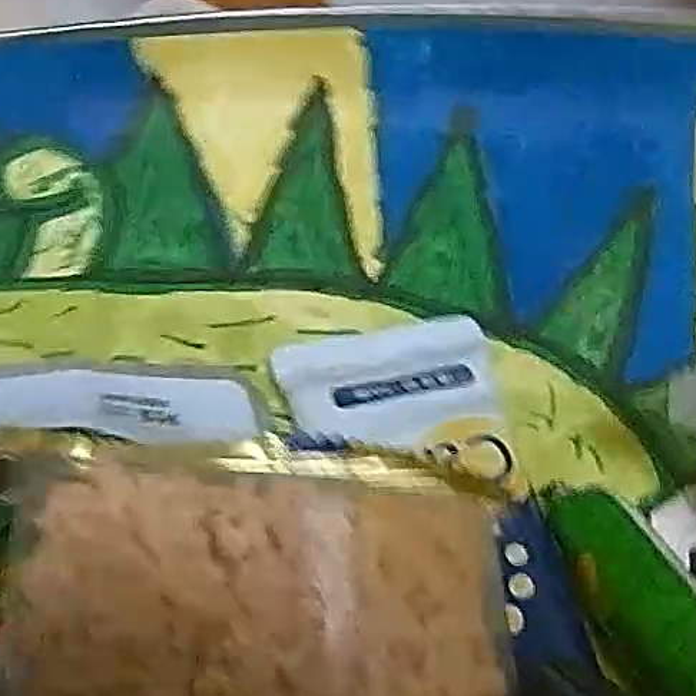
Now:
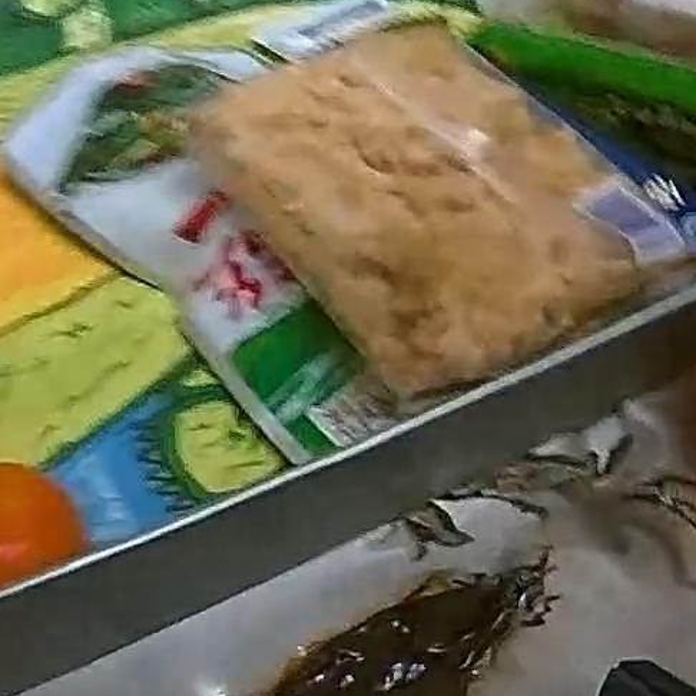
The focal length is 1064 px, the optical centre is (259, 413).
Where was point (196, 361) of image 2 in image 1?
out of view
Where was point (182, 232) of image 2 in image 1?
out of view
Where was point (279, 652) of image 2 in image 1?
out of view
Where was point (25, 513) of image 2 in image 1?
out of view
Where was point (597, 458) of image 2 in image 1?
out of view
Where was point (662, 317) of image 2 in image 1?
out of view
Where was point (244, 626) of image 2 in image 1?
out of view
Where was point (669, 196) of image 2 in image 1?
out of view
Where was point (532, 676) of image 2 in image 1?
out of view
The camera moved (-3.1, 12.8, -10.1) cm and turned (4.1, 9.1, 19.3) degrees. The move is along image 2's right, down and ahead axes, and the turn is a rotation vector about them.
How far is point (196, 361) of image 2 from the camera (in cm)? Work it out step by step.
Match in image 1: out of view, so can't triangulate
Depth by eye: about 24.0 cm
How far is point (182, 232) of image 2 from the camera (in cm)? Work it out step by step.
Match in image 1: out of view, so can't triangulate
Depth by eye: about 24.8 cm
